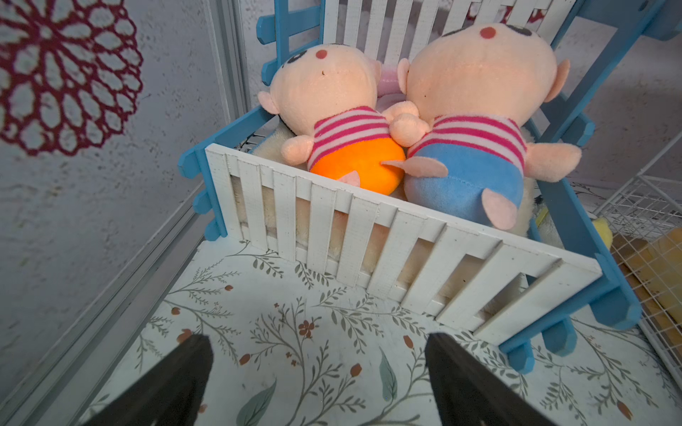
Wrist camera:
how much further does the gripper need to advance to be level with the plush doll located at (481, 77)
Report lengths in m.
approx. 0.138 meters
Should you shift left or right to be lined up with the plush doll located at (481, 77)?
right
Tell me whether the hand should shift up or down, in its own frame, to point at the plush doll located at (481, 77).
up
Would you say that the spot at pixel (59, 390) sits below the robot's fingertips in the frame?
yes
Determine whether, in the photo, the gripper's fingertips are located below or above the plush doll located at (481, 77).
below
